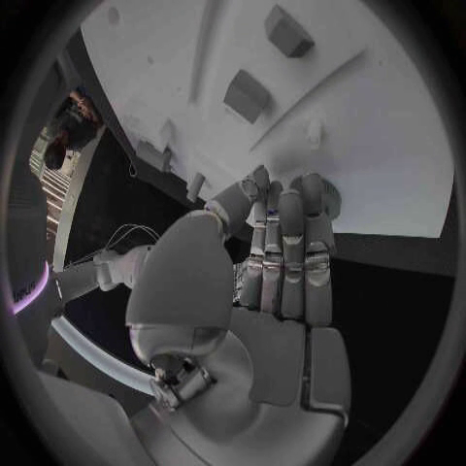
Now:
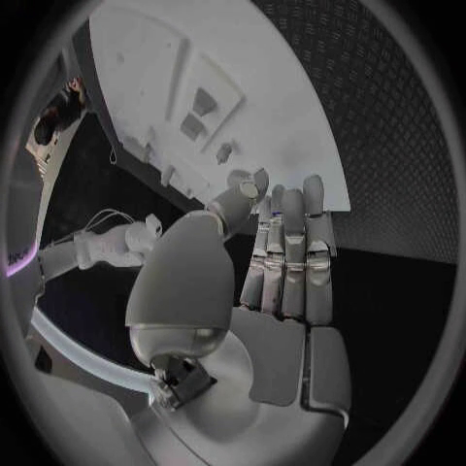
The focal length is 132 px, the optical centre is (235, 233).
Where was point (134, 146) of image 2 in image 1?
[150, 152]
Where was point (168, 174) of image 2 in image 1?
[196, 184]
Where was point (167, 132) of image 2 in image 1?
[192, 124]
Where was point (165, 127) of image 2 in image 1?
[189, 117]
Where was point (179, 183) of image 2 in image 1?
[210, 194]
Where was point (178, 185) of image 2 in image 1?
[208, 198]
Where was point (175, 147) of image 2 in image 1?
[205, 146]
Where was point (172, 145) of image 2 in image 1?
[200, 143]
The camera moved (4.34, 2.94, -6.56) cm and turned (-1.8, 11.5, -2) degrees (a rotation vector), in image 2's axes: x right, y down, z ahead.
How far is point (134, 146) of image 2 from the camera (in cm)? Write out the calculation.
In image 1: (150, 152)
Lens distortion: too large to triangulate
Depth by eye ~ 21.2 cm
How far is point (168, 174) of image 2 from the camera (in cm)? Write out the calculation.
In image 1: (196, 184)
Lens distortion: too large to triangulate
Depth by eye ~ 24.0 cm
